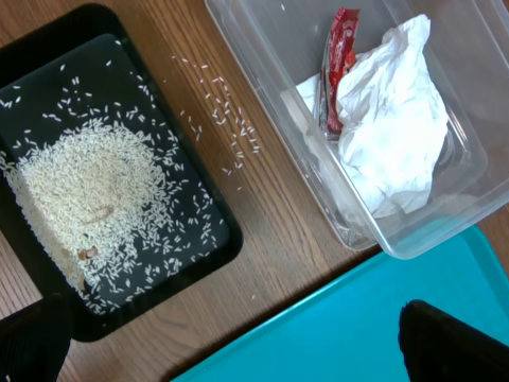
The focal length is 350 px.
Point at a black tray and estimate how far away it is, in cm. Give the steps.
Location: (4, 70)
Opposite edges: (10, 45), (162, 300)
Size in the image = √((162 − 10)² + (300 − 45)²) = 297 px
Real size ≈ 28.7 cm
Distance = focal length × real size / size in the image = 350 × 28.7 / 297 = 33.8 cm
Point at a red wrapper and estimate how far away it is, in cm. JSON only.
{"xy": [338, 57], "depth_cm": 34.2}
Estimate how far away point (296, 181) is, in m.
0.367
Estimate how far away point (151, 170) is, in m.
0.350
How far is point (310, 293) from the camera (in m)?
0.369
